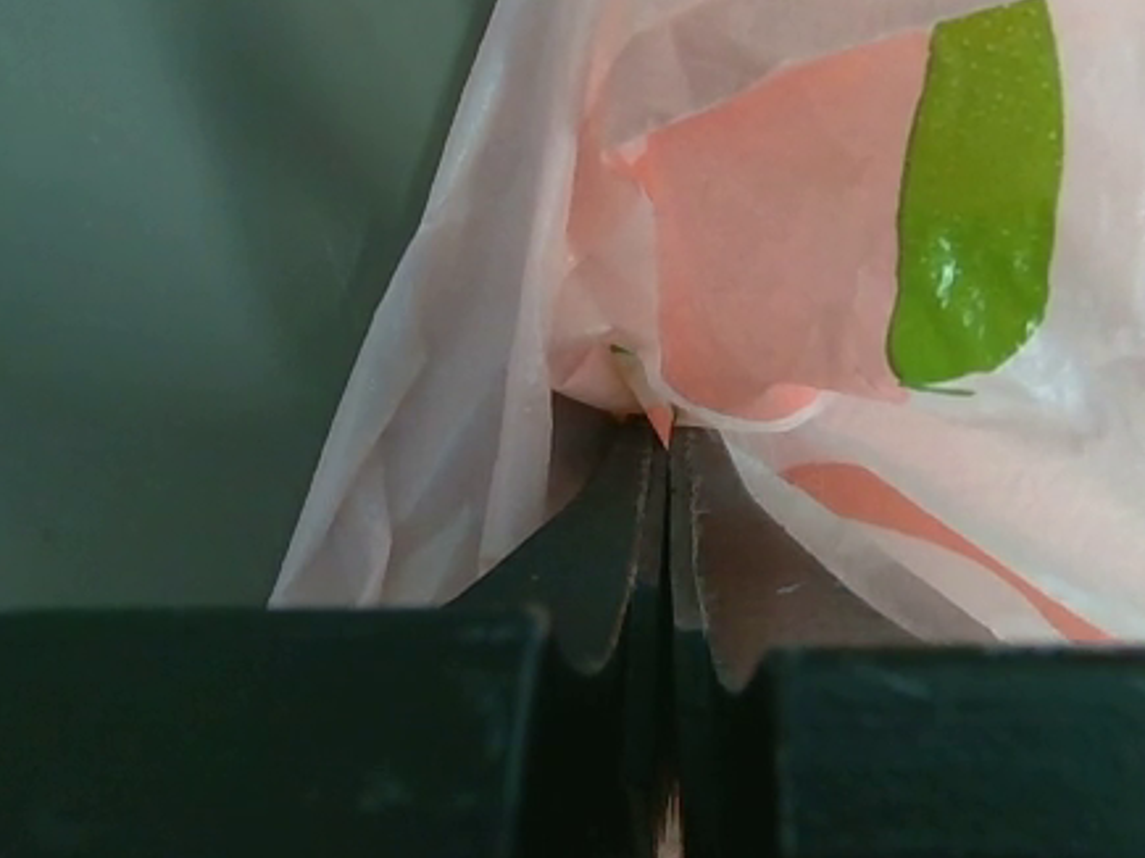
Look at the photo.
Camera distance of the green fruit? Report lengths in m. A rough figure will do.

0.16

What's the span of the green fruit along its longest direction? Report lengths in m. A rough figure will do.

0.06

